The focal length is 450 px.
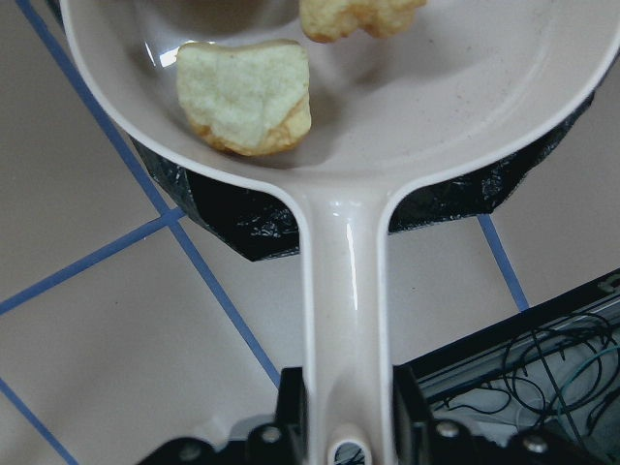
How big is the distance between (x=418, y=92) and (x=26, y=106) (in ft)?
1.038

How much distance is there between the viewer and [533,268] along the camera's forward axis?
0.411 m

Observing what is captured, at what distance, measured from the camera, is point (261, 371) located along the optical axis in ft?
1.486

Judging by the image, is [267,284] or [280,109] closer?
[280,109]

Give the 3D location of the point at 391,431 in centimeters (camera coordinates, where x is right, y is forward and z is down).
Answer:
(2.4, 13.5, 5.9)

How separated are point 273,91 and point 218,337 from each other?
12.04 inches

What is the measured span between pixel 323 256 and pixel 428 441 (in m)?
0.062

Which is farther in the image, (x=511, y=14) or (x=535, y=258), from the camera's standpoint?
(x=535, y=258)

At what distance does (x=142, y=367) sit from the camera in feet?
1.474

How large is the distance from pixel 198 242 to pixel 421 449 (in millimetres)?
323

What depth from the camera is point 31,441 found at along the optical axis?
0.483 metres

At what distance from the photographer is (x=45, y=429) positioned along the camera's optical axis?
477 mm

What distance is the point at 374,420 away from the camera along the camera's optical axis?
0.133 metres

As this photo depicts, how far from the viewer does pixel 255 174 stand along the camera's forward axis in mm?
164

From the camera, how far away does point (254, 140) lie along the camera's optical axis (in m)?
0.193

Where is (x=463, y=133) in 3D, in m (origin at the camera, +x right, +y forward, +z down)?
(0.064, 0.190, -0.042)

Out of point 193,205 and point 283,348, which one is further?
point 283,348
